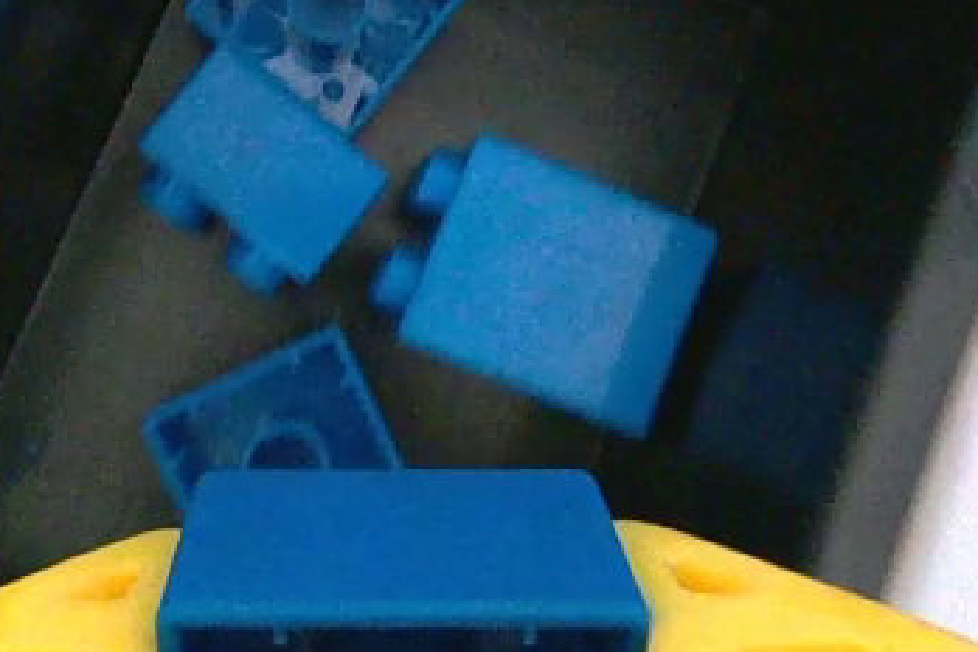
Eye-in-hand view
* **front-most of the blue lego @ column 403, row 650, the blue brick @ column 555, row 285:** The blue lego.
